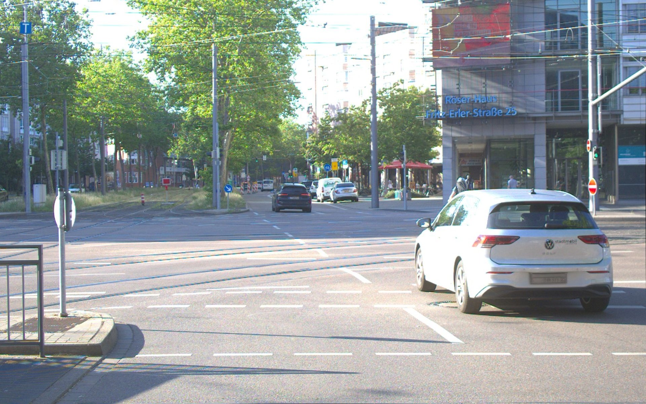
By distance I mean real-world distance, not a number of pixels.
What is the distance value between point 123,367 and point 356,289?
23.3ft

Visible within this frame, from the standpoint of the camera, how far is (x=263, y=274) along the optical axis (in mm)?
19458

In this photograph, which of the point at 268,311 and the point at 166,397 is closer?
the point at 166,397

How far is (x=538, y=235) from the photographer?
12536mm

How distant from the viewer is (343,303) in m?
14.7

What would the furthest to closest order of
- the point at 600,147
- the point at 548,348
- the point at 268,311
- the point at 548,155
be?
the point at 548,155
the point at 600,147
the point at 268,311
the point at 548,348

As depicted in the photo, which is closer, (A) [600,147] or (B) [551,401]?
(B) [551,401]

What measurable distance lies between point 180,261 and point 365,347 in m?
12.1

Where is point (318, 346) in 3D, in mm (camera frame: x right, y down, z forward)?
(-21, 1383, 10784)

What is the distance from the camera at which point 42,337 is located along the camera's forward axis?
415 inches

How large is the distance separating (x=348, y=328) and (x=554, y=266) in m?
2.36

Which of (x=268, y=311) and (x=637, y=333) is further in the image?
(x=268, y=311)

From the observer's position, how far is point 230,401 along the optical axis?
818cm

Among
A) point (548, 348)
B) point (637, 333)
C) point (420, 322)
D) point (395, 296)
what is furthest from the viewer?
point (395, 296)

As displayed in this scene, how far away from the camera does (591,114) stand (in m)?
62.1

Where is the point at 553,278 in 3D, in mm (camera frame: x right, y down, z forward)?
(2522, 866, 12474)

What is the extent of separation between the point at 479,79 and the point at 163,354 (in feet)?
181

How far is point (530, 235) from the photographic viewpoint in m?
12.5

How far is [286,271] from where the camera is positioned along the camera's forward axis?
20.1 m

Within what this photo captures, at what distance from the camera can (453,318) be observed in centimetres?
1310

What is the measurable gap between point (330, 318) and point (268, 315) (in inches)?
30.2

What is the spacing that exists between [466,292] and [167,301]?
13.1 feet

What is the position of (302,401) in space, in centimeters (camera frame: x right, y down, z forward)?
(-13, 144, 821)
